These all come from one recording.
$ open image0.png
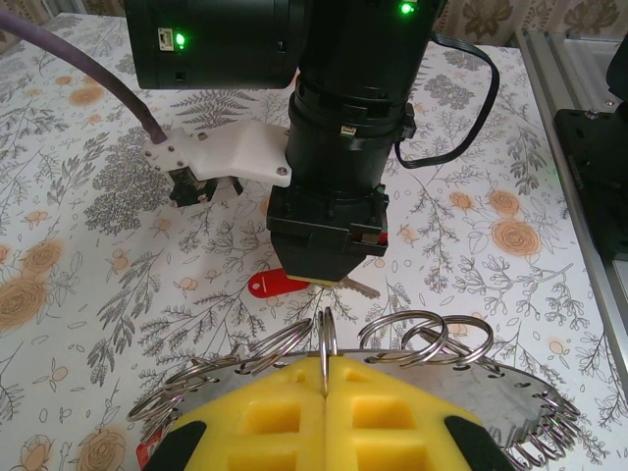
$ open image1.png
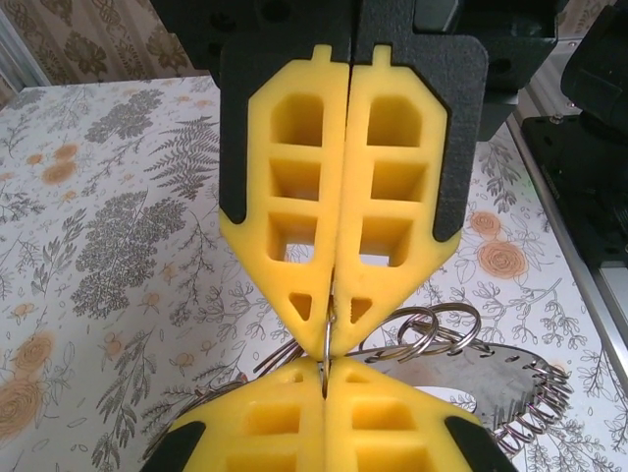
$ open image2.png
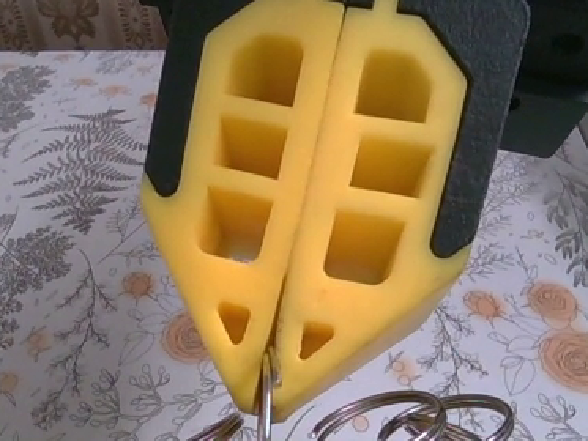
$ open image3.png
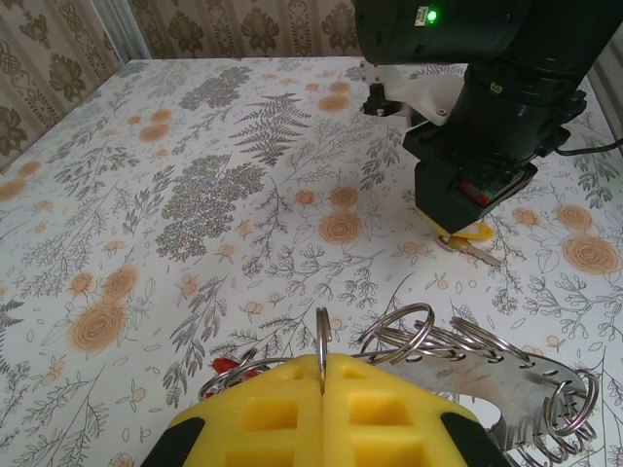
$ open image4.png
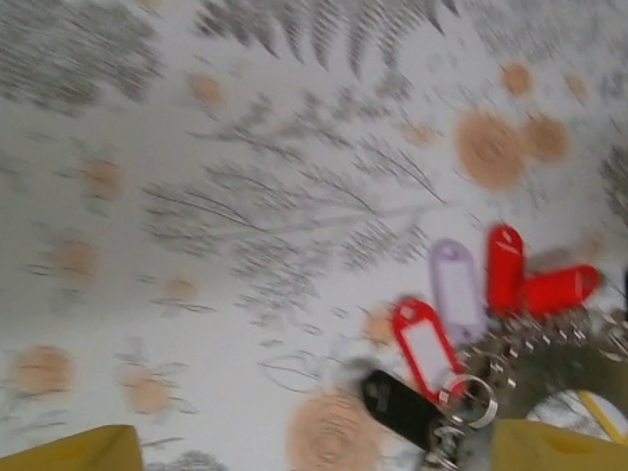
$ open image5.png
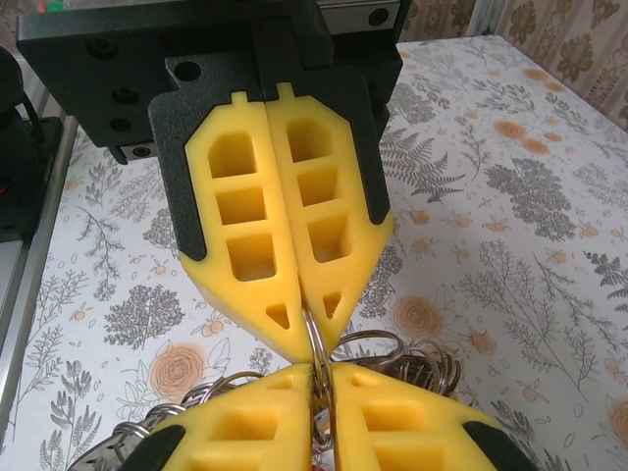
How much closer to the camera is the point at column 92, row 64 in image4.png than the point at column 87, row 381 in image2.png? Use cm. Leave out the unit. 8.4
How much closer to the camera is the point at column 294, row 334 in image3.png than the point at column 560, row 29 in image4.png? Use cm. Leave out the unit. 6.1
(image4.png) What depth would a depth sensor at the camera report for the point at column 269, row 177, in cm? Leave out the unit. 24.5
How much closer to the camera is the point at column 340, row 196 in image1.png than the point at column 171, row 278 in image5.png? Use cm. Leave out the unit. 26.1
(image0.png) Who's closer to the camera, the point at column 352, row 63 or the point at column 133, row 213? point at column 352, row 63
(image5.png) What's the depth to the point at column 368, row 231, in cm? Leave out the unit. 9.3
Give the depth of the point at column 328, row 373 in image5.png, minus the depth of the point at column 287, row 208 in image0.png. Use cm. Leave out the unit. -10.8
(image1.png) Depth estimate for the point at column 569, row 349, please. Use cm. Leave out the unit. 27.1
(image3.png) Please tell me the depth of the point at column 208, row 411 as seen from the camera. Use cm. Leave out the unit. 6.6
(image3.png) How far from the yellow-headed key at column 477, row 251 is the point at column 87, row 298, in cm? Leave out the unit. 33.6
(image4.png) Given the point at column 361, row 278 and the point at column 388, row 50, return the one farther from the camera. point at column 388, row 50
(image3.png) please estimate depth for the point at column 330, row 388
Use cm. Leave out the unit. 7.2
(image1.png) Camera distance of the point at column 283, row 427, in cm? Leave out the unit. 7.3
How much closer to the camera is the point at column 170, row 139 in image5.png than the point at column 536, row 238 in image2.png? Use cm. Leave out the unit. 30.9
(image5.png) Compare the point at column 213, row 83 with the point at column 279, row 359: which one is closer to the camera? point at column 213, row 83
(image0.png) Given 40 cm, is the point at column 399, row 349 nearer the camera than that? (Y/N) Y
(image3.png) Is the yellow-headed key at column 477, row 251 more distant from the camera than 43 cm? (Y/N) N
